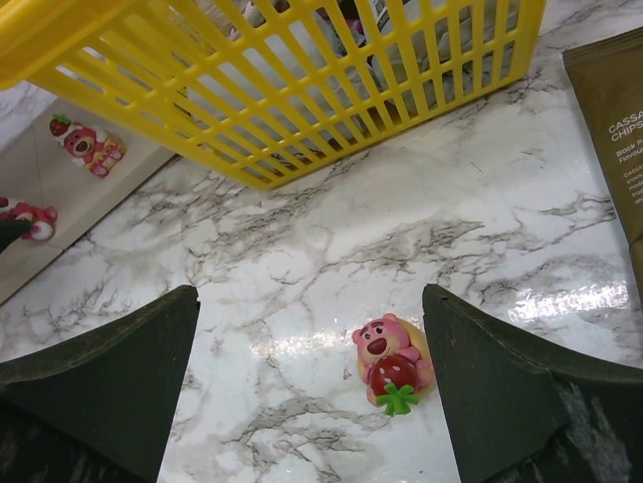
Question: On which side should I place a label so it sits over the yellow basket seen at 135,60, right or left?
Answer: left

Question: With 12 o'clock as straight ahead, which is closer to the direction of the yellow basket seen at 135,60 for a viewer in front of the camera looking back at it: 3 o'clock or 9 o'clock?
Answer: 3 o'clock

